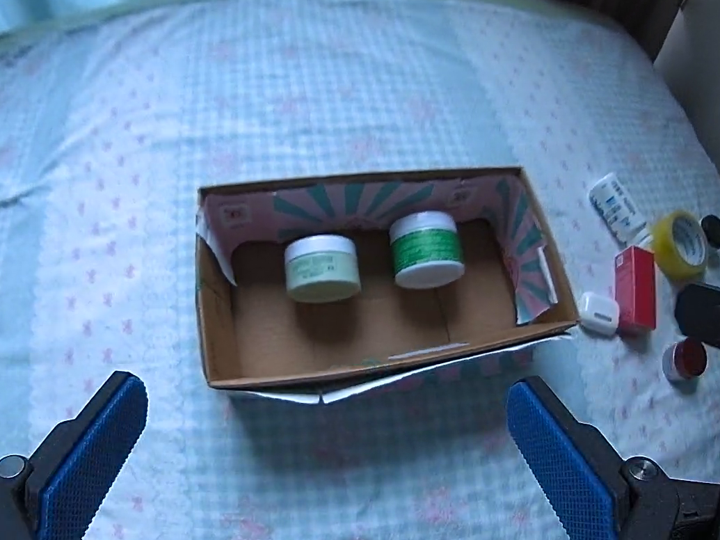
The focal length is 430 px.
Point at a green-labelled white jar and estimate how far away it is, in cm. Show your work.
Position in the image: (426, 251)
Opposite edges: (420, 212), (431, 288)
Size in pixels = sqrt((431 - 420)^2 + (288 - 212)^2) = 77 px
True size: about 7.7 cm
Depth = focal length * true size / size in pixels = 430 * 7.7 / 77 = 43.0 cm
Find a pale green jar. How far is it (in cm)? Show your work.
Position in the image: (323, 270)
Opposite edges: (285, 273), (357, 264)
Size in pixels = sqrt((357 - 285)^2 + (273 - 264)^2) = 73 px
True size: about 6.8 cm
Depth = focal length * true size / size in pixels = 430 * 6.8 / 73 = 40.1 cm
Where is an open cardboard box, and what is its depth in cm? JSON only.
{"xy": [218, 331], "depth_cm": 36.0}
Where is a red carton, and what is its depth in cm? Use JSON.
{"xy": [636, 298], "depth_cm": 43.8}
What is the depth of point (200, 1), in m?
0.640
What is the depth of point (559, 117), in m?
0.601
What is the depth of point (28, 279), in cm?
44.2
